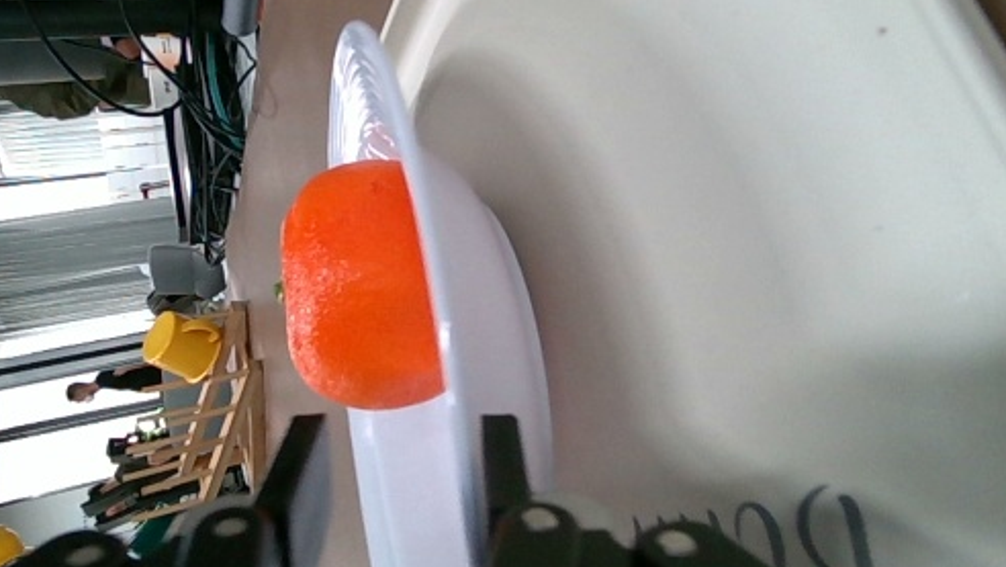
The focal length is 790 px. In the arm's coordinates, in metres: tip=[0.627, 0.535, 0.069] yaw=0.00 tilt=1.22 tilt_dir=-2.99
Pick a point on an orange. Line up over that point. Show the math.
Orange: pixel (360, 332)
Going straight down, the gripper lands at: (647, 396)
Offset right in the picture ≈ -0.052 m
Offset up in the picture ≈ 0.003 m
Picture right, in the arm's axes = (cos(yaw), sin(yaw)) = (cos(0.00), sin(0.00)) = (1.000, 0.000)
Picture up, in the arm's axes = (-sin(yaw), cos(yaw)) = (0.000, 1.000)
Move = offset right × picture right + offset up × picture up = -0.052 × (1.000, 0.000) + 0.003 × (0.000, 1.000) = (-0.052, 0.003) m
Goal = tip + move = (0.627, 0.535) + (-0.052, 0.003) = (0.575, 0.538) m
Length of the move = √((-0.052)² + 0.003²) = 0.052 m
Lined up already (within 0.02 m)? 0.052 ≥ 0.02, so no
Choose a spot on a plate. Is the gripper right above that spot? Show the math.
Plate: pixel (416, 451)
Going straight down, the gripper lands at: (647, 396)
Offset right in the picture ≈ -0.114 m
Offset up in the picture ≈ -0.082 m
Picture right, in the arm's axes = (cos(yaw), sin(yaw)) = (cos(0.00), sin(0.00)) = (1.000, 0.000)
Picture up, in the arm's axes = (-sin(yaw), cos(yaw)) = (0.000, 1.000)
Move = offset right × picture right + offset up × picture up = -0.114 × (1.000, 0.000) + (-0.082) × (0.000, 1.000) = (-0.114, -0.082) m
Goal = tip + move = (0.627, 0.535) + (-0.114, -0.082) = (0.513, 0.453) m
Length of the move = √((-0.114)² + (-0.082)²) = 0.140 m
Lined up (within 0.02 m)? 0.140 ≥ 0.02, so no
